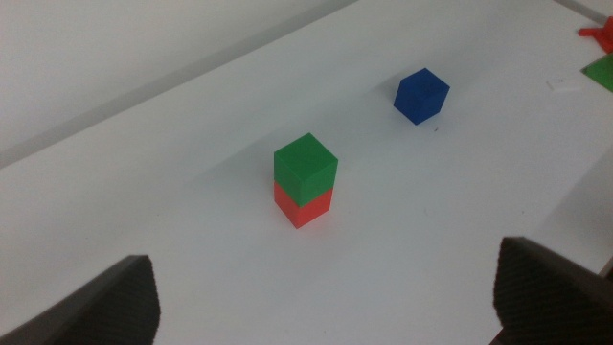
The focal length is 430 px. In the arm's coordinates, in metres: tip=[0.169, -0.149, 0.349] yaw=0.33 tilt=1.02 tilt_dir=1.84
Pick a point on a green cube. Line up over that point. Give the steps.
Green cube: pixel (305, 162)
Where the gripper would land: below the image
Offset right in the image ≈ 0.017 m
Offset up in the image ≈ 0.231 m
Image right, in the arm's axes = (cos(yaw), sin(yaw)) = (cos(0.33), sin(0.33)) = (0.946, 0.324)
Image up, in the arm's axes = (-sin(yaw), cos(yaw)) = (-0.324, 0.946)
Move = offset right * image right + offset up * image up = 0.017 * (0.946, 0.324) + 0.231 * (-0.324, 0.946) = (-0.059, 0.224) m
Target = tip + move = (0.169, -0.149) + (-0.059, 0.224) = (0.110, 0.075) m
Distance to move = sqrt((-0.059)^2 + 0.224^2) = 0.232 m
Lined up before moving (within 0.02 m)? 0.232 >= 0.02, so no
